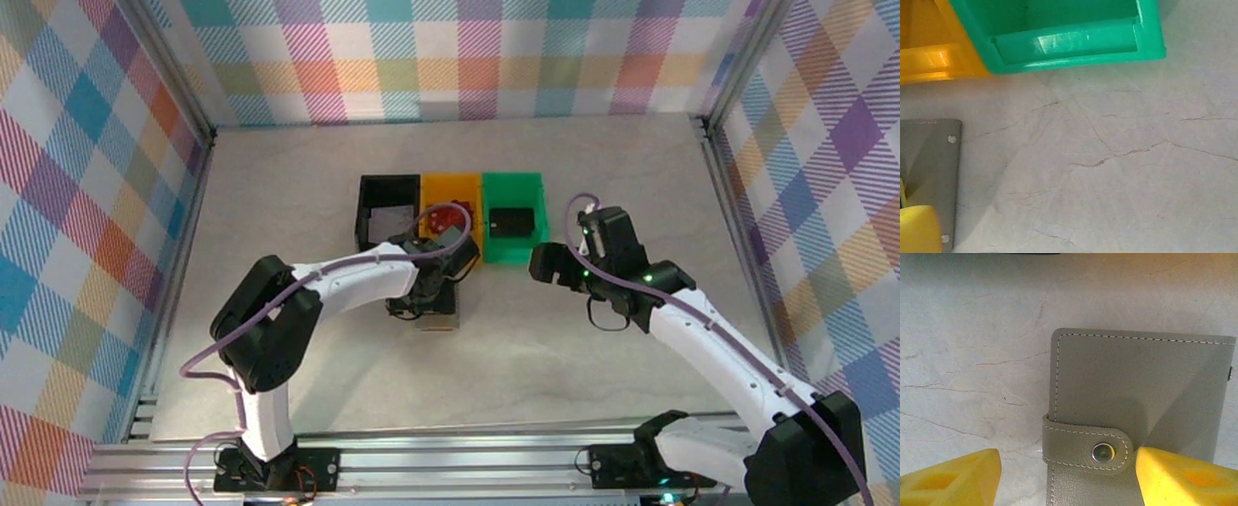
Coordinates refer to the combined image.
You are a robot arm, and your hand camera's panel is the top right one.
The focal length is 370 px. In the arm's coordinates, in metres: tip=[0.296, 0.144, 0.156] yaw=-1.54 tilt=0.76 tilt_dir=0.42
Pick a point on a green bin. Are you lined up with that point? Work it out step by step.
Green bin: pixel (1064, 41)
Where the gripper would land if it went straight down: (1183, 192)
Offset right in the image ≈ -0.058 m
Offset up in the image ≈ 0.090 m
Image right, in the arm's axes = (cos(yaw), sin(yaw)) = (cos(-1.54), sin(-1.54)) = (0.031, -1.000)
Image up, in the arm's axes = (-sin(yaw), cos(yaw)) = (1.000, 0.031)
Move = offset right × image right + offset up × image up = -0.058 × (0.031, -1.000) + 0.090 × (1.000, 0.031) = (0.088, 0.061) m
Goal = tip + move = (0.296, 0.144) + (0.088, 0.061) = (0.384, 0.205) m
Length of the move = √(0.088² + 0.061²) = 0.107 m
Lined up (within 0.02 m)? 0.107 ≥ 0.02, so no
